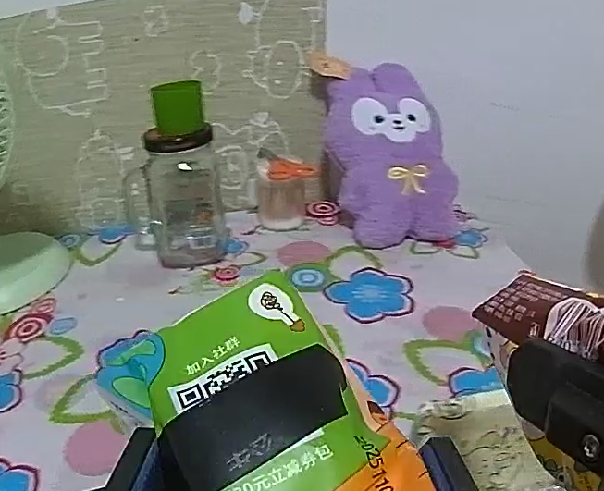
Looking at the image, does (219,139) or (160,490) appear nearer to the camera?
(160,490)

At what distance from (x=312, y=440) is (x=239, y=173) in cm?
61.8

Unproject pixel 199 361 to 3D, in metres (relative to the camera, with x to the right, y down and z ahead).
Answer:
(-0.021, 0.023, 0.113)

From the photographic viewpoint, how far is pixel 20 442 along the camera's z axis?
1.179 ft

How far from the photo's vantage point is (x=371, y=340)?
45.9 centimetres

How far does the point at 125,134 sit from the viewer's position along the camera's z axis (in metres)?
0.651

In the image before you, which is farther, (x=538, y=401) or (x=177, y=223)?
(x=177, y=223)

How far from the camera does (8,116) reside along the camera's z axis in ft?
1.426

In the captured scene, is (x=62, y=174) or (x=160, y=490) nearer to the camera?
(x=160, y=490)

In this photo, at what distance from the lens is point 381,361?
43.4cm

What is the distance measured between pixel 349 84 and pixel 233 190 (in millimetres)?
196

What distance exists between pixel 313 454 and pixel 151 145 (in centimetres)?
47.5

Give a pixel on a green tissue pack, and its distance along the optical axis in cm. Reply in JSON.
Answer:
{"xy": [283, 465], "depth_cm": 9.7}

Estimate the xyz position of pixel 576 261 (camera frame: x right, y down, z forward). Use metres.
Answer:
(0.453, 0.019, 0.864)

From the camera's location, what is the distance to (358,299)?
515mm

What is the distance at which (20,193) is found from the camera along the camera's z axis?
0.650 meters

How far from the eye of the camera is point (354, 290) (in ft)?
1.739

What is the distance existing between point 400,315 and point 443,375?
85 mm
